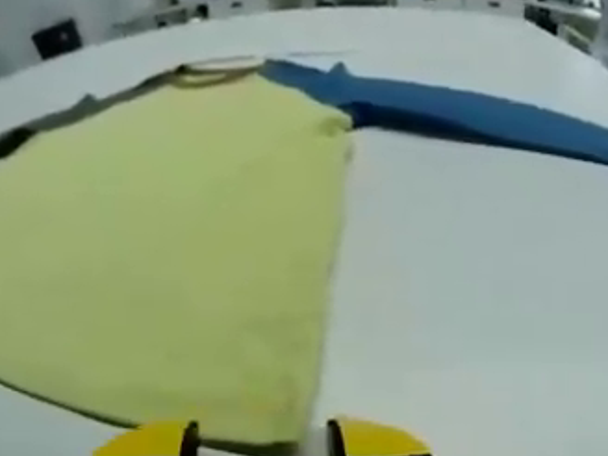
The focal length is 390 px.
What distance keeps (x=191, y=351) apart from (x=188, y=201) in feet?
0.371

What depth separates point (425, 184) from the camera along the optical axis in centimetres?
22.9

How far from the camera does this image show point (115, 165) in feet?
0.948

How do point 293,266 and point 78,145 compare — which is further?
point 78,145

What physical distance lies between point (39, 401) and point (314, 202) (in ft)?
0.564

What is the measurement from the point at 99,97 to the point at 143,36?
69.1cm

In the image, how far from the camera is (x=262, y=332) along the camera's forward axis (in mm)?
151

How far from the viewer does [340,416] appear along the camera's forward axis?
0.121m

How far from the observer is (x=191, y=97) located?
1.325 ft

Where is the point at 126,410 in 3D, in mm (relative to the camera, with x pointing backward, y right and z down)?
(-124, -65, 68)

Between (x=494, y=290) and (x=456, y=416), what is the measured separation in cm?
6.4

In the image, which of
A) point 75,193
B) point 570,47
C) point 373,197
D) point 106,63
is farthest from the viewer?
point 106,63

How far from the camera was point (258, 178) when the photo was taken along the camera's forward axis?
246 millimetres

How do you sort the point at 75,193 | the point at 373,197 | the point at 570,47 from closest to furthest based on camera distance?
the point at 373,197, the point at 75,193, the point at 570,47

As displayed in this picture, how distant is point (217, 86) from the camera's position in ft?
1.388

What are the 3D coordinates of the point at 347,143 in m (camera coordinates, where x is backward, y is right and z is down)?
(-0.276, 0.032, -0.060)

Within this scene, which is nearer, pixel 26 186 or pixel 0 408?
pixel 0 408

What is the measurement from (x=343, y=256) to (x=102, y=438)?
0.130m

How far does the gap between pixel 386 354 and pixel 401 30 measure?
0.673 m

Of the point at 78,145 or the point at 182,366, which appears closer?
the point at 182,366

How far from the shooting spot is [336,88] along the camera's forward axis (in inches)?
14.42

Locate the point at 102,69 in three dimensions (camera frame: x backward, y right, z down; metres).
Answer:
(-0.690, -0.406, -0.337)

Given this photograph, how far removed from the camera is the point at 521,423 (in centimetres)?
10.9
